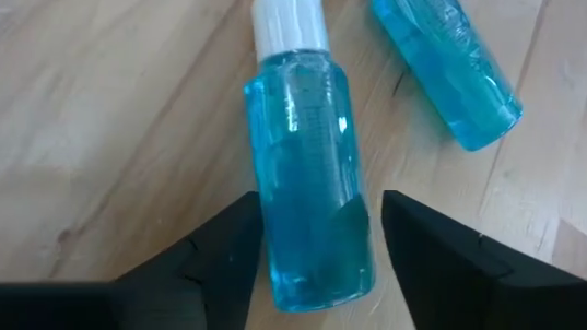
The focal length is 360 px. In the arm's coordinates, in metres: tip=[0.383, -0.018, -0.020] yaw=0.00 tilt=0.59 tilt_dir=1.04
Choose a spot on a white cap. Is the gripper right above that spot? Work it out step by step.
White cap: pixel (285, 11)
Spot straight below the gripper: (324, 198)
Gap right in the picture ≈ -0.016 m
Gap up in the picture ≈ 0.052 m
Picture right, in the arm's axes = (cos(yaw), sin(yaw)) = (cos(0.00), sin(0.00)) = (1.000, 0.000)
Picture up, in the arm's axes = (-sin(yaw), cos(yaw)) = (0.000, 1.000)
Move = gap right × picture right + gap up × picture up = -0.016 × (1.000, 0.000) + 0.052 × (0.000, 1.000) = (-0.016, 0.052) m
Target = tip + move = (0.383, -0.018) + (-0.016, 0.052) = (0.367, 0.034) m
Distance to move = √((-0.016)² + 0.052²) = 0.054 m
Lined up (within 0.02 m)? 0.054 ≥ 0.02, so no
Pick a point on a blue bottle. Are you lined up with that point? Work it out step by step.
Blue bottle: pixel (297, 101)
Spot straight below the gripper: (324, 198)
Gap right in the picture ≈ -0.013 m
Gap up in the picture ≈ 0.026 m
Picture right, in the arm's axes = (cos(yaw), sin(yaw)) = (cos(0.00), sin(0.00)) = (1.000, 0.000)
Picture up, in the arm's axes = (-sin(yaw), cos(yaw)) = (0.000, 1.000)
Move = gap right × picture right + gap up × picture up = -0.013 × (1.000, 0.000) + 0.026 × (0.000, 1.000) = (-0.013, 0.026) m
Target = tip + move = (0.383, -0.018) + (-0.013, 0.026) = (0.370, 0.008) m
Distance to move = √((-0.013)² + 0.026²) = 0.029 m
Lined up (within 0.02 m)? 0.029 ≥ 0.02, so no
